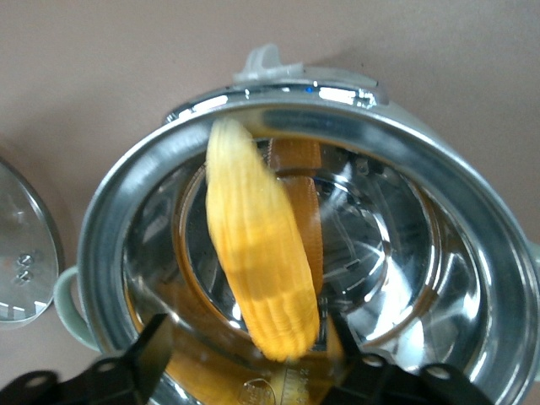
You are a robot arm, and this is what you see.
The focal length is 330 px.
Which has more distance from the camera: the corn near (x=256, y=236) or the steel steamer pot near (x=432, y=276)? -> the steel steamer pot
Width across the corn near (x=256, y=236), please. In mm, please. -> 40mm
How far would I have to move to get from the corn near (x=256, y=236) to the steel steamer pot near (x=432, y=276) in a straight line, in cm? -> 12.4cm
